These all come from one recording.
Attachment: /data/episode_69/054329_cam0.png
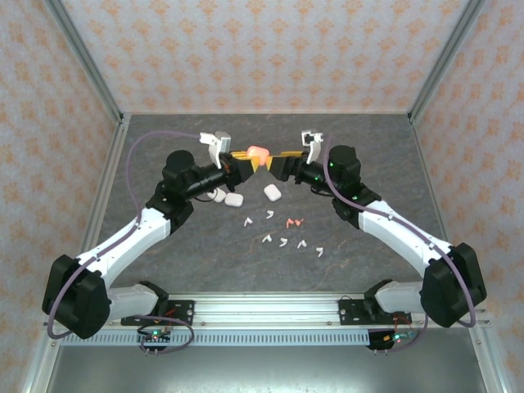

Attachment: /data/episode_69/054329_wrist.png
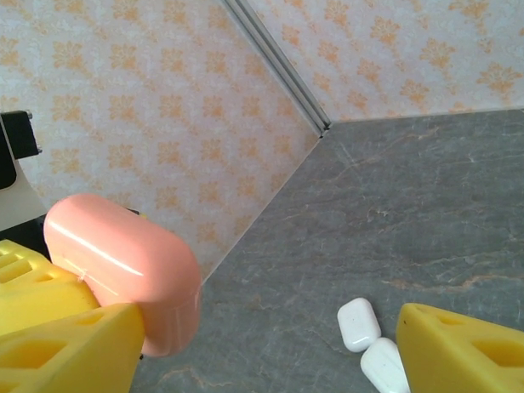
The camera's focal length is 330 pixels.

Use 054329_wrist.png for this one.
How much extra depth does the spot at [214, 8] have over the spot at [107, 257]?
61.5 cm.

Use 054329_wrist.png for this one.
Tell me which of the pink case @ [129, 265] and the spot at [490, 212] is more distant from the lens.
The spot at [490, 212].

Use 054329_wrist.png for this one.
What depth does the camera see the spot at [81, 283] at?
10.9 cm.

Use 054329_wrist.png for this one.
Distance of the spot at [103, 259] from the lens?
9.6 cm.

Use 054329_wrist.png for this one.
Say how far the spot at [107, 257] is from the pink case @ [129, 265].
0.9 cm.

